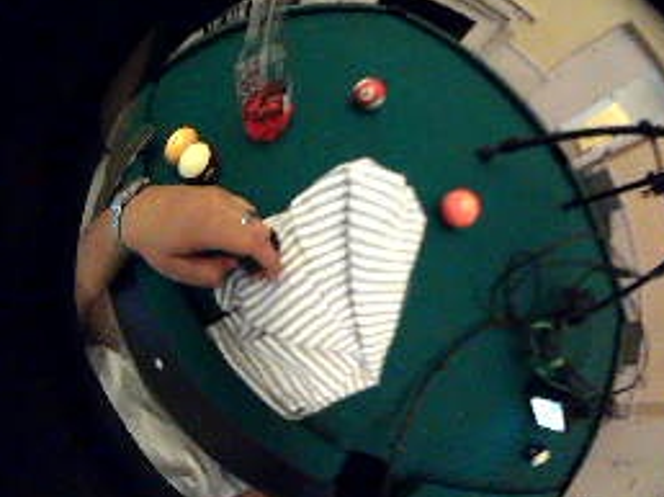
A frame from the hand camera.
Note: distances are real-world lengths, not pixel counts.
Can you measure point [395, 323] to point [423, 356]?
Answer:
The distance is about 8 centimeters.
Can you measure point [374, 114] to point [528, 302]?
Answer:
The distance is about 48 centimeters.
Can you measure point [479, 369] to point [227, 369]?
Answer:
The distance is about 36 centimeters.
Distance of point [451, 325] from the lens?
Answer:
Roughly 23 centimeters.
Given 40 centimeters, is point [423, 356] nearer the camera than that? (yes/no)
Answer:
Yes.
